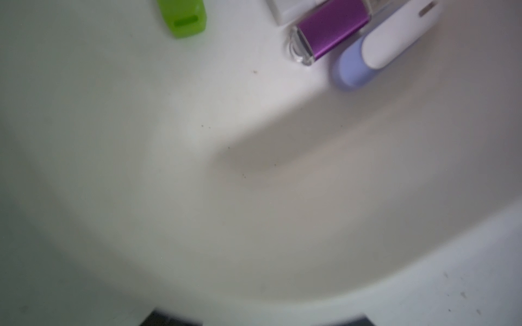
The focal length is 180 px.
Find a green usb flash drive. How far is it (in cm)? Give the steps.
Pixel: (183, 14)
Edge pixels: (163, 19), (206, 19)
Size in pixels = 206 − 163 = 43 px
Real size ≈ 1.7 cm
Distance = focal length × real size ÷ size in pixels = 180 × 1.7 ÷ 43 = 7.1 cm
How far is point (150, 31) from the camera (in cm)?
8.4
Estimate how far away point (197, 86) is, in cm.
8.7
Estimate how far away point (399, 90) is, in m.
0.092
